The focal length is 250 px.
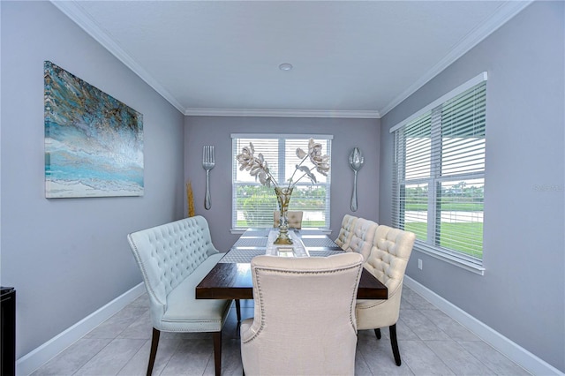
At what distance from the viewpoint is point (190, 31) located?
7.22 ft

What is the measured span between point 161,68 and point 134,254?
7.36 feet

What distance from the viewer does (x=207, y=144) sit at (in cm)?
435

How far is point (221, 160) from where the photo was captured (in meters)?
4.37

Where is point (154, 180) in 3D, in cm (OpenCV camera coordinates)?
(-165, -10, 328)

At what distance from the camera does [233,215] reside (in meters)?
4.39

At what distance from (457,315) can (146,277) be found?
272 centimetres

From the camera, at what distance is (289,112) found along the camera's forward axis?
4.31 metres

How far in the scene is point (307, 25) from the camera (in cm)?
211

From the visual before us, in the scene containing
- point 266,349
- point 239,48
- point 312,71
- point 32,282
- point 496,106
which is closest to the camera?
point 266,349

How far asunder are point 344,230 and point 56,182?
247 cm

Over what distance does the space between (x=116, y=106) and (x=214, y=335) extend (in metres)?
2.30

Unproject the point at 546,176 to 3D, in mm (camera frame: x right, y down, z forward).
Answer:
(1720, -72, 1663)

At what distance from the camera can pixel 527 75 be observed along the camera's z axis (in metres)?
1.80

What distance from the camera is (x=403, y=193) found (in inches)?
143

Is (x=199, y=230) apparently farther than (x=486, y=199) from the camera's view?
Yes

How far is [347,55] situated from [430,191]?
1790 mm

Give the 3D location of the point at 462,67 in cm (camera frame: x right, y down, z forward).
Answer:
(172, -116, 245)

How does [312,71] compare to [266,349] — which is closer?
[266,349]

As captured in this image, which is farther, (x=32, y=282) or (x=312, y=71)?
(x=312, y=71)

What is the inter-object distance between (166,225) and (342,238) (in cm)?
170

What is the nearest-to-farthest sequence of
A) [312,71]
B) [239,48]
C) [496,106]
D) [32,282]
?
[32,282] < [496,106] < [239,48] < [312,71]

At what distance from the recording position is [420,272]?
10.2ft
